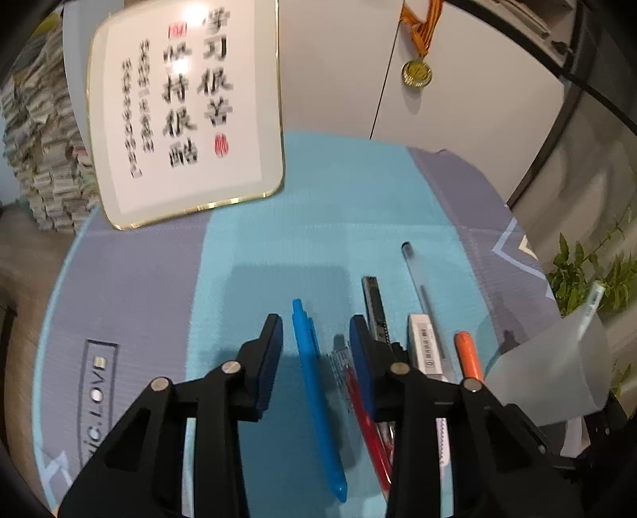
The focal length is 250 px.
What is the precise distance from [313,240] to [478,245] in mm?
185

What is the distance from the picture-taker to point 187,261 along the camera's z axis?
178 mm

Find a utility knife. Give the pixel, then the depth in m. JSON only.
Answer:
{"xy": [374, 303], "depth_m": 0.171}

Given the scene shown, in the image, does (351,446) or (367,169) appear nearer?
(351,446)

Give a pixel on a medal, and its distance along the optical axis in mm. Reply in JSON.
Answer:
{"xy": [416, 72], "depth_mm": 356}

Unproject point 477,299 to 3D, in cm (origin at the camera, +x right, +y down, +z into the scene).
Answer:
(14.6, 3.7, 19.1)

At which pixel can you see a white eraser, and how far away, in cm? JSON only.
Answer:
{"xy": [426, 347], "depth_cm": 14.5}

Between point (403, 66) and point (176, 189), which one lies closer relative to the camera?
point (176, 189)

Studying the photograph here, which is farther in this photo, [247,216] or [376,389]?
[247,216]

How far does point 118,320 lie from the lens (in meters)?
0.14

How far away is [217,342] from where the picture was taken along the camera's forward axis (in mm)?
147

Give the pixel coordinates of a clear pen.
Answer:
[418,279]

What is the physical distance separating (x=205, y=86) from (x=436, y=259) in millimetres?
264

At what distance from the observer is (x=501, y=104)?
38.0cm

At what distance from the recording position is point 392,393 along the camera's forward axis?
7.2 centimetres

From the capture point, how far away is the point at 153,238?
0.19m

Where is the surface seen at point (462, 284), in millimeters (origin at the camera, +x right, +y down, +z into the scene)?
(132, 23, 199)

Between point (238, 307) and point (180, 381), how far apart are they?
0.07 m

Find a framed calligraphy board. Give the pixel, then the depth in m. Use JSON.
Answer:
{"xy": [187, 112], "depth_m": 0.161}

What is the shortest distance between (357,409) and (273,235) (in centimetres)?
14.8

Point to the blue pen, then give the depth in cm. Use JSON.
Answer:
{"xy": [319, 399], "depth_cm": 12.9}

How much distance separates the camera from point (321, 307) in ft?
0.56

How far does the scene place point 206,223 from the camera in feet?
0.67
